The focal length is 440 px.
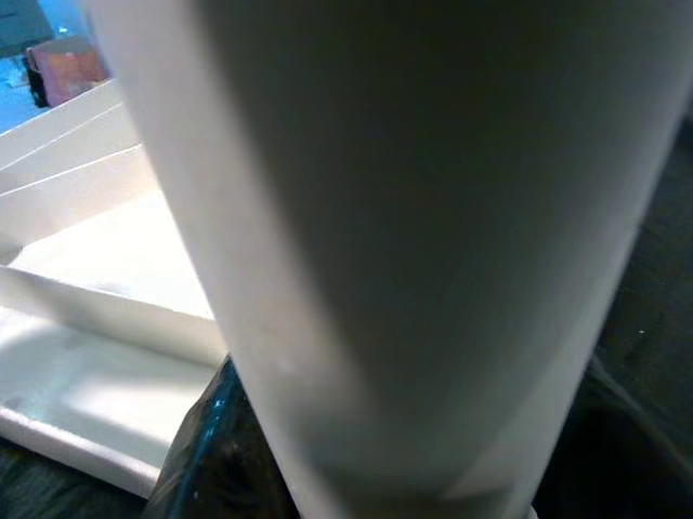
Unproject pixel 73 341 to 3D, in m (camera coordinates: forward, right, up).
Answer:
(0.176, -0.110, -0.035)

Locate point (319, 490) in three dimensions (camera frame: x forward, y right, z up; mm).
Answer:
(60, -4, -33)

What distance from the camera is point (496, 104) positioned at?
43mm

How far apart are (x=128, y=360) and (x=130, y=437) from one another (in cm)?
3.8

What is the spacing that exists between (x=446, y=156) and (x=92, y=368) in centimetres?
17.0

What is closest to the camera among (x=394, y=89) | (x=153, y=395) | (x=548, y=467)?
(x=394, y=89)

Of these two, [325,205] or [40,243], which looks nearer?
[325,205]

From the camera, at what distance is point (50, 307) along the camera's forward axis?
0.596 ft

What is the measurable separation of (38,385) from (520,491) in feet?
0.54

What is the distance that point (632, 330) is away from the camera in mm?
184

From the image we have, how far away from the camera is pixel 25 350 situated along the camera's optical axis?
0.564ft

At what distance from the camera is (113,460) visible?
0.453ft

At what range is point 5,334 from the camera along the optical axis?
0.594ft

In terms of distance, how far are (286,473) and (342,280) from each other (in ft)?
0.11

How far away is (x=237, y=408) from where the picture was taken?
0.197 feet

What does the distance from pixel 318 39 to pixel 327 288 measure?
2.5 centimetres

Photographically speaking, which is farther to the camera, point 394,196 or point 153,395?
point 153,395

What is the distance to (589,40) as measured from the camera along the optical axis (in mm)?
49

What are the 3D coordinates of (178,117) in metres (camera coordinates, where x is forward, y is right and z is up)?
(0.062, -0.024, 0.019)

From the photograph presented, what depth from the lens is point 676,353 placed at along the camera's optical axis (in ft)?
0.57

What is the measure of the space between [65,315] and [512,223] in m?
0.19

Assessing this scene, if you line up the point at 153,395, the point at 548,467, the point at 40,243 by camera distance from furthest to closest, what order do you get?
the point at 40,243, the point at 153,395, the point at 548,467
